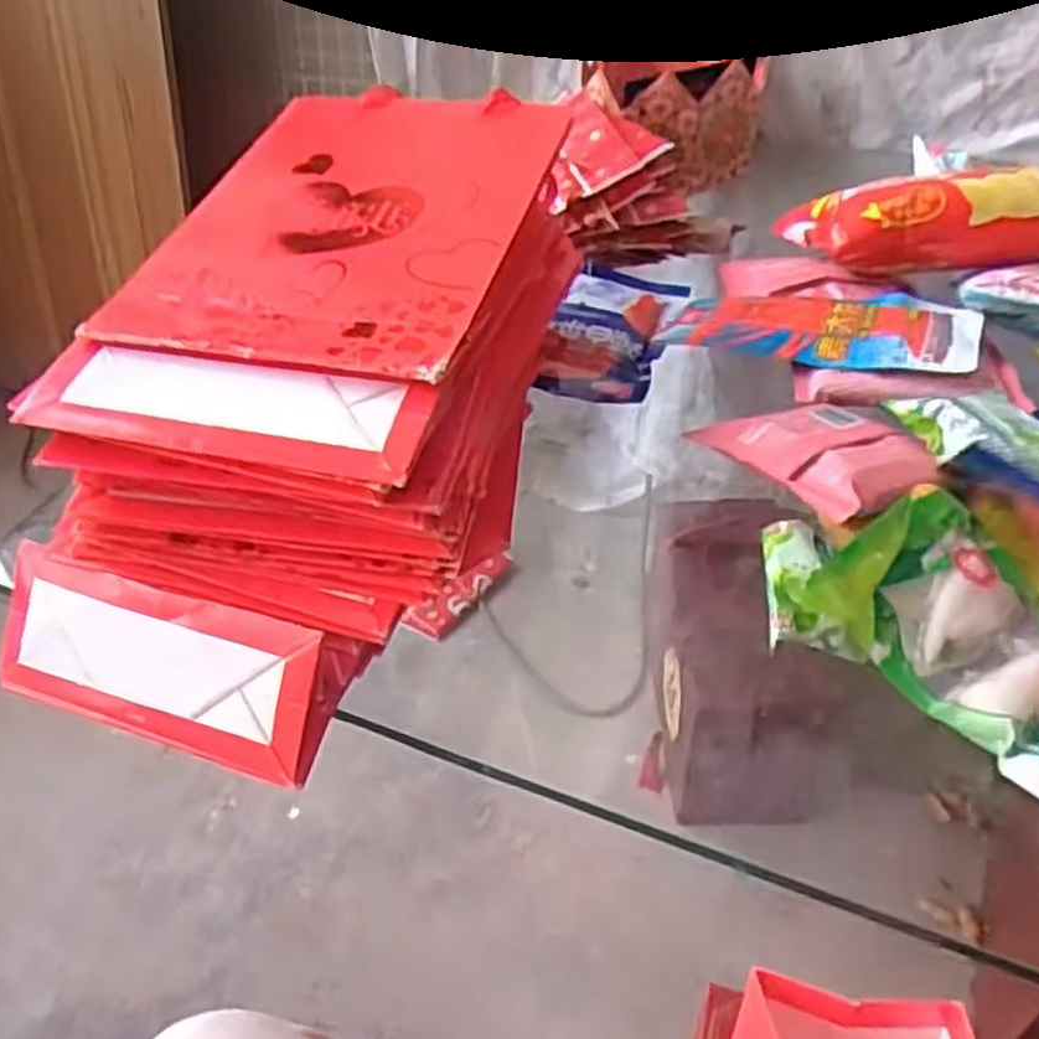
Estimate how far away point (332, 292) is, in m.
0.484
